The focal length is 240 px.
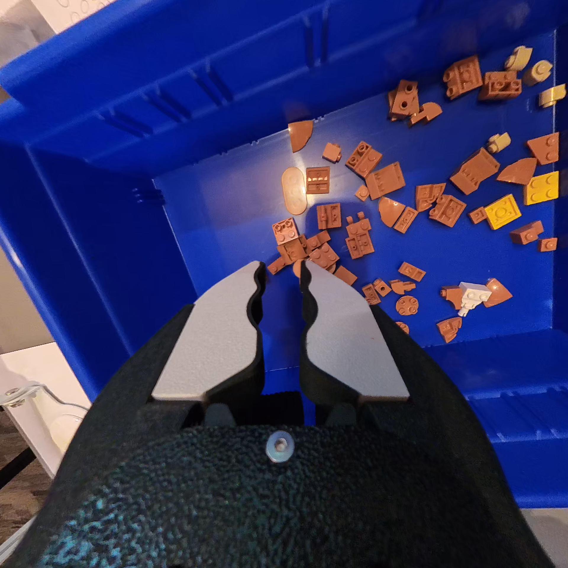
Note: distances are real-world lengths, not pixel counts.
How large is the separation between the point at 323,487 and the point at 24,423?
1.370 ft

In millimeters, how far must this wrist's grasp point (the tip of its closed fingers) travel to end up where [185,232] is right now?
97

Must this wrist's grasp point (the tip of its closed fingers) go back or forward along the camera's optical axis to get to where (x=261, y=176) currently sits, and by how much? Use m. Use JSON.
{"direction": "forward", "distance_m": 0.028}

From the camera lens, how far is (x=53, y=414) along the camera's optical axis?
0.882 ft

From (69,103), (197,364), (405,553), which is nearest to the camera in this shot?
(405,553)

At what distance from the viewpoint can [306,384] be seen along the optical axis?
74 mm

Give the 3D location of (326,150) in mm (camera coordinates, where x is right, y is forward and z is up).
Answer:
(28, 157, 88)

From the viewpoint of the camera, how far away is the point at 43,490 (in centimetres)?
179.1

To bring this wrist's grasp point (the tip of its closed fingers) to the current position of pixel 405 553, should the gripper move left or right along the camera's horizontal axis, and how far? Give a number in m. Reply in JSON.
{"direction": "right", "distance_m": 0.019}

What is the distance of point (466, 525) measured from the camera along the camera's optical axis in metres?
0.040

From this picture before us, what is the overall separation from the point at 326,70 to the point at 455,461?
159mm

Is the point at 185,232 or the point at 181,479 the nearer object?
the point at 181,479

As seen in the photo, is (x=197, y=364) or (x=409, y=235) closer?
(x=197, y=364)

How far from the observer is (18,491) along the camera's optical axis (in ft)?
6.053

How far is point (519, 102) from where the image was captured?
0.460 ft

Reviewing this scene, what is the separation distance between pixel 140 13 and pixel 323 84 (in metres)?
0.088

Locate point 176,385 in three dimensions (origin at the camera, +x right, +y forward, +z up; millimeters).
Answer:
(-29, 64, -27)

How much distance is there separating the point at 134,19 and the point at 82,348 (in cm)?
13.2

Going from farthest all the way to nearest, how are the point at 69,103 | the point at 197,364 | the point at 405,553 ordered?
1. the point at 69,103
2. the point at 197,364
3. the point at 405,553

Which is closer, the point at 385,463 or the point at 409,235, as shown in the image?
the point at 385,463

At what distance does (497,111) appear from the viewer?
0.143 meters

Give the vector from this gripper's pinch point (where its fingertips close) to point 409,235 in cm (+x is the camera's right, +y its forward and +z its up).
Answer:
(9.0, 2.6, 2.4)

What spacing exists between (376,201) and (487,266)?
0.091m

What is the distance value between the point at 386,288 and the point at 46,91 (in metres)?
0.199

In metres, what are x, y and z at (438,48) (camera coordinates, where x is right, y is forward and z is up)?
(0.079, 0.122, 0.121)

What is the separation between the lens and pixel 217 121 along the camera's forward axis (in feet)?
0.446

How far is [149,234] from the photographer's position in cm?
16.9
